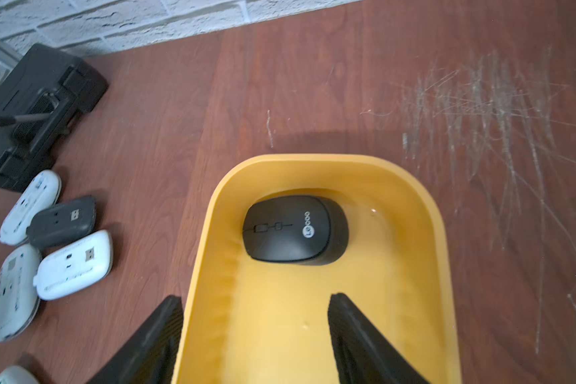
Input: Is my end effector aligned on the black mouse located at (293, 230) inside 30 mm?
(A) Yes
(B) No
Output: B
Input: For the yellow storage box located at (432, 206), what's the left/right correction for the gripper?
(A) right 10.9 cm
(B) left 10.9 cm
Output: A
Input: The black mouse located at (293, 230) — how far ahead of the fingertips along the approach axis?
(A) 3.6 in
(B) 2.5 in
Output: A
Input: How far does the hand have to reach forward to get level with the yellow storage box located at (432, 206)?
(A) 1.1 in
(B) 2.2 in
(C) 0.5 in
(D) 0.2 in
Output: B
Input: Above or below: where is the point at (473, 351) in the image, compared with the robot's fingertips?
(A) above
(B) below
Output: B
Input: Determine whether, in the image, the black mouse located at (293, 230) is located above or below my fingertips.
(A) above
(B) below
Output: A
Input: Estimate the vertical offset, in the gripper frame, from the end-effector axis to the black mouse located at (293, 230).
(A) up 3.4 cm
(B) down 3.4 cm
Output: B
